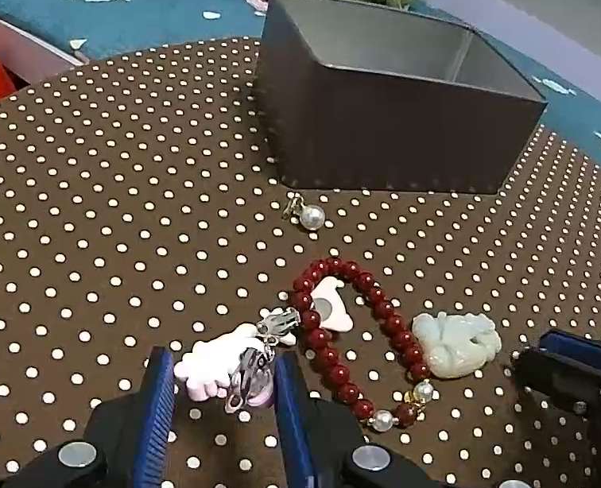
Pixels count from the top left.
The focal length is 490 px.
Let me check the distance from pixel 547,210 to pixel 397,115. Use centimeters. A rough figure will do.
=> My estimate is 14 centimeters.
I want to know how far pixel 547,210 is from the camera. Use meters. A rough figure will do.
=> The camera is 0.29 meters from pixel 547,210.
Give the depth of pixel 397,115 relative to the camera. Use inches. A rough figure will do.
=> Depth: 9 inches.
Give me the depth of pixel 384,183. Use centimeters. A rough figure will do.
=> Somewhere near 25 centimeters.
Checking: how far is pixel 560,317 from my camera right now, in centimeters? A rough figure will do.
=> Somewhere near 23 centimeters.
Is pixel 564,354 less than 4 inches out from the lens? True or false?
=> False.
